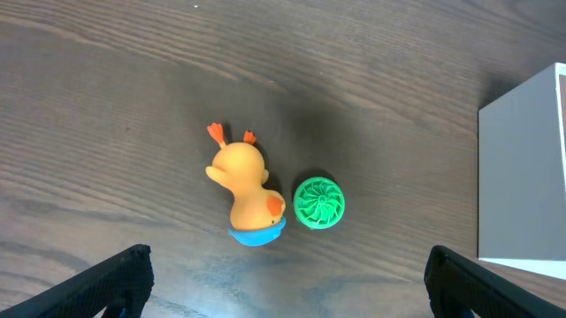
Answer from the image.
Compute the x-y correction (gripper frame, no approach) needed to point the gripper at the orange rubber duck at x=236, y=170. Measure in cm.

Left by 4.5 cm and down by 5.5 cm

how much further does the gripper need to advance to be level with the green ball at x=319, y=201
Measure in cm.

Roughly 16.3 cm

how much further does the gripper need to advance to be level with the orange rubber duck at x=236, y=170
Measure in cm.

Roughly 16.5 cm

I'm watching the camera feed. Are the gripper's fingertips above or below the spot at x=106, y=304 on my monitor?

Above

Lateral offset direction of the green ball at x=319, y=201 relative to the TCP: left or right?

Right

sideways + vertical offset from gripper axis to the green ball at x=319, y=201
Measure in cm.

Right by 3.4 cm and down by 8.8 cm

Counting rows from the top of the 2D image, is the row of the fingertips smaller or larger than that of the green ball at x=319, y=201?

Larger

